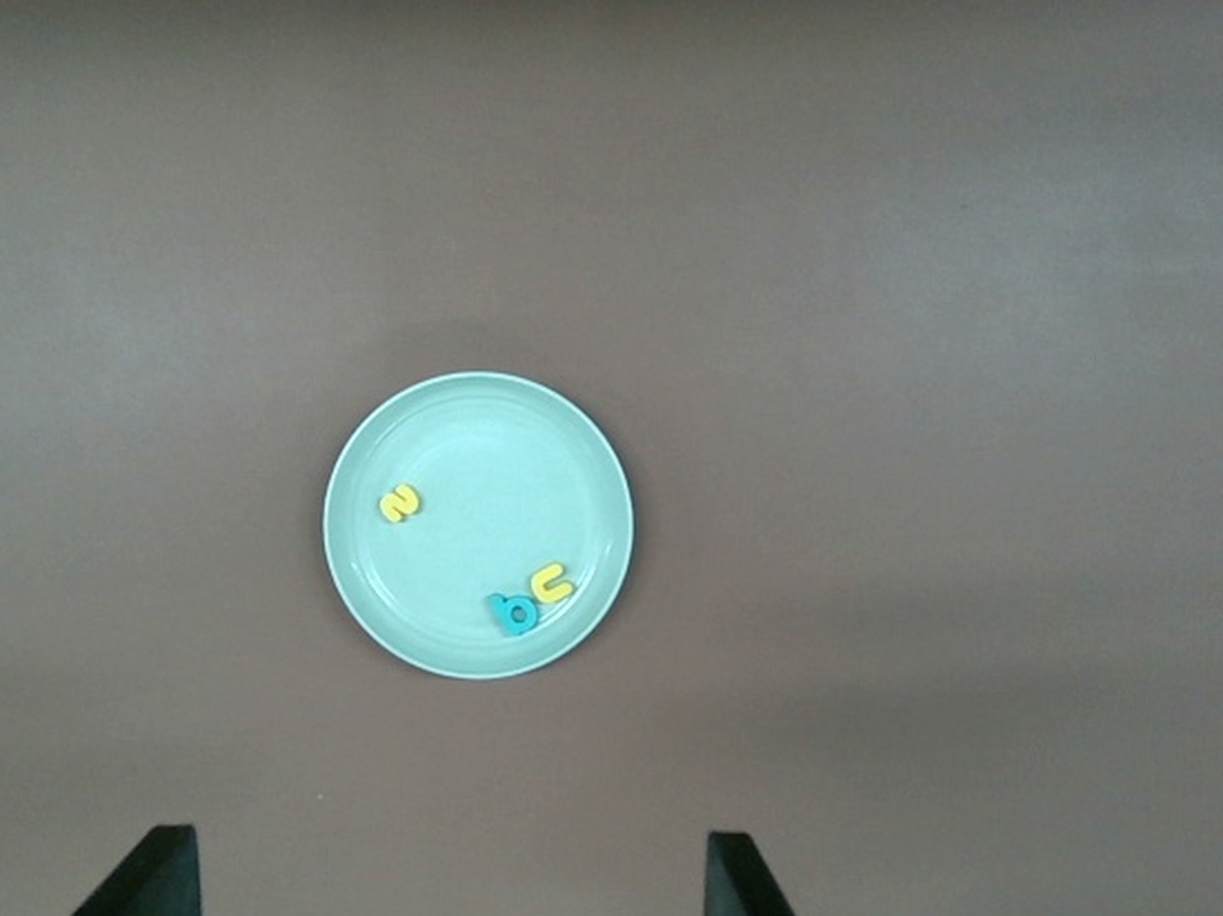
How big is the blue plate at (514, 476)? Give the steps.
True size: about 19.9 cm
Edge pixels: (325, 524), (632, 524)
Size in pixels = 632 - 325 = 307 px
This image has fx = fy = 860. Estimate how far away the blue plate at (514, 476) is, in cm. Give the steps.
Depth = focal length * true size / size in pixels = 860 * 19.9 / 307 = 55.7 cm
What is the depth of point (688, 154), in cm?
54.8
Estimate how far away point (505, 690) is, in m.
0.595
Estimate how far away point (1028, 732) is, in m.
0.594
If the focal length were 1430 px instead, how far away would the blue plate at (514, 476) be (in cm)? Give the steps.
Depth = focal length * true size / size in pixels = 1430 * 19.9 / 307 = 92.7 cm
